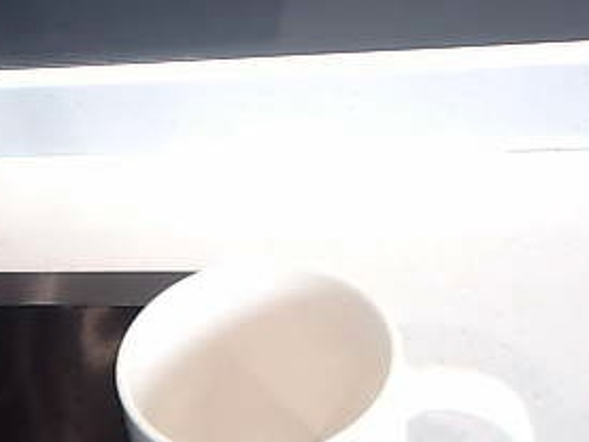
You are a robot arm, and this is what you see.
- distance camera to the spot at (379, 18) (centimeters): 51
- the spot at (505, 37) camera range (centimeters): 51
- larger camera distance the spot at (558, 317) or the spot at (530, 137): spot at (530, 137)
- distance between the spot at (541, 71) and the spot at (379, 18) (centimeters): 9
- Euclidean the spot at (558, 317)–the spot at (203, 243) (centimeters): 17
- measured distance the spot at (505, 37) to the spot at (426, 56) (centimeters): 4
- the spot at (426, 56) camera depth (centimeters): 51
